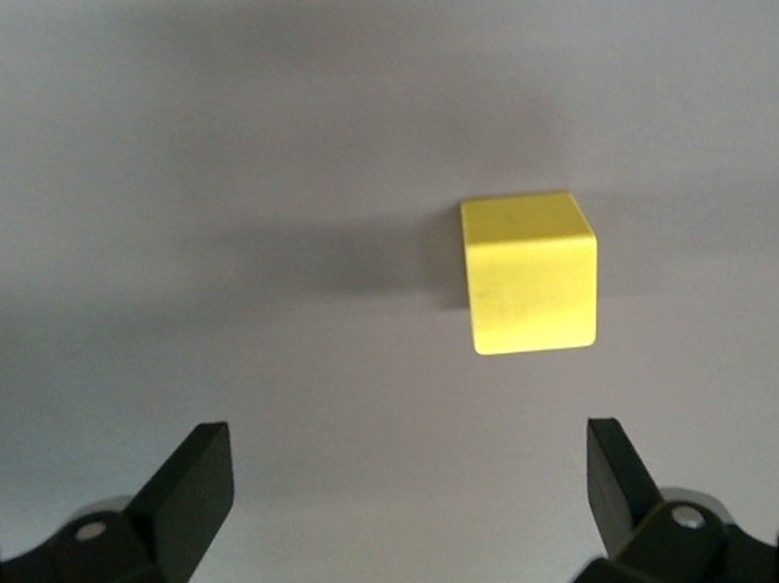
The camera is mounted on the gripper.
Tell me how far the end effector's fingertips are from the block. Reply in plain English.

Around 0.074 m, I'd say.

